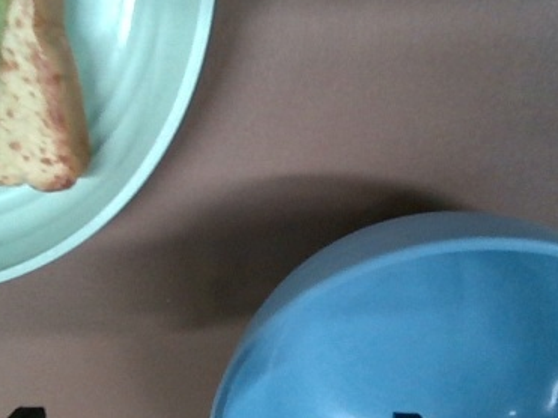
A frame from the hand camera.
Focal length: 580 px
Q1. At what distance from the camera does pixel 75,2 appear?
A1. approximately 6.1 in

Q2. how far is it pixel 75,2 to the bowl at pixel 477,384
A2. approximately 7.1 in

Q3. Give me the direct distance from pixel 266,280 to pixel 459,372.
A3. approximately 3.0 in

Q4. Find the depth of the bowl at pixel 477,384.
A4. approximately 8.2 in

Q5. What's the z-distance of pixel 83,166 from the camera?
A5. approximately 6.4 in

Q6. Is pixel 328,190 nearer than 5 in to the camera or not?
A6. no

